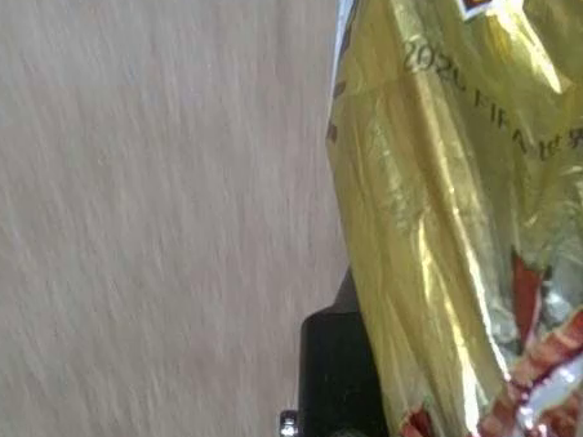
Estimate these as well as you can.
How much distance separates the camera from point x=190, y=230, in mm?
=> 260 millimetres
From point x=74, y=276, how far is point x=314, y=218, in mm?
=> 98 millimetres
How much distance separates the camera from point x=74, y=276, in mm?
=> 254 millimetres
If I'm looking through this camera, how far away is point x=108, y=307, in mm?
=> 250 millimetres
Find the depth of point x=301, y=289. Use mm.
=> 252 millimetres
Any idea how far point x=190, y=230 is from point x=116, y=288, in mm?
=> 34 millimetres
From the camera, how far is point x=314, y=218, in mm?
=> 259 millimetres
